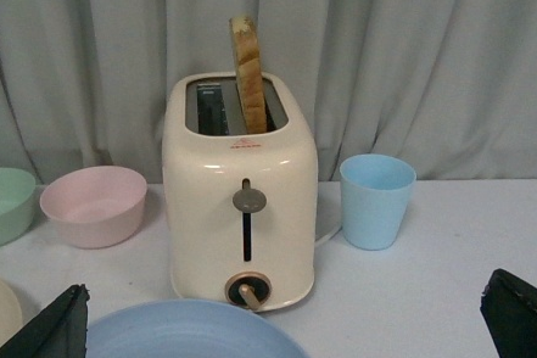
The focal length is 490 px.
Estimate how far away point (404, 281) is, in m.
0.474
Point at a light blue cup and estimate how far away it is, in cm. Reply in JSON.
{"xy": [374, 227], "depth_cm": 49.6}
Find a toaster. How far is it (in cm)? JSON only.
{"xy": [241, 191], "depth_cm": 35.1}
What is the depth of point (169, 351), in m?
0.396
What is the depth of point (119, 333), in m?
0.400
